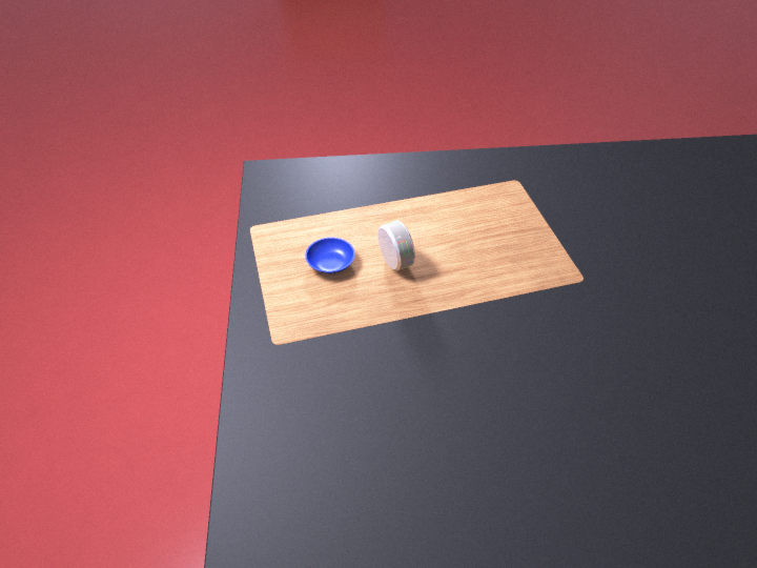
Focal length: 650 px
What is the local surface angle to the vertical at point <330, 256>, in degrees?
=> 87
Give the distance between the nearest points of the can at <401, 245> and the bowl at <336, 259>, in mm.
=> 46
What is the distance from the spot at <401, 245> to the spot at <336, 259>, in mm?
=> 138
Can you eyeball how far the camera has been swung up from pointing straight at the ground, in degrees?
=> 43
